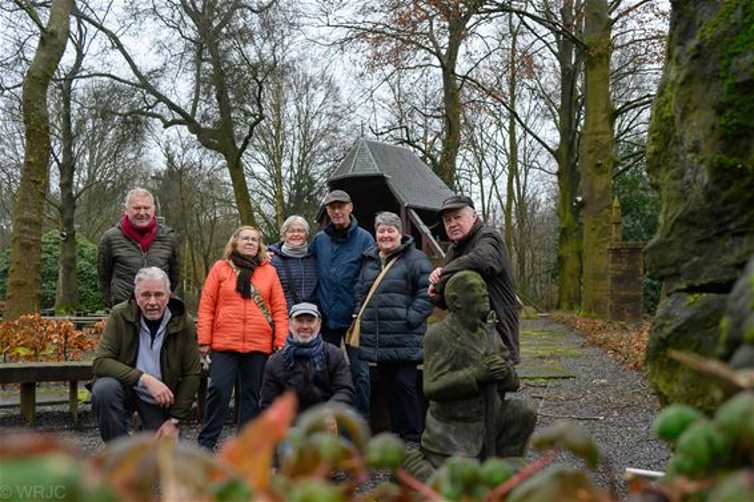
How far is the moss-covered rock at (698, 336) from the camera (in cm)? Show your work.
Edge pixels: (703, 293), (703, 411)
True size ≈ 37.2 cm
Apparent size = 411 − 293 = 118 px
Focal length ≈ 720 px
Depth = focal length × true size / apparent size = 720 × 37.2 / 118 = 227.0 cm
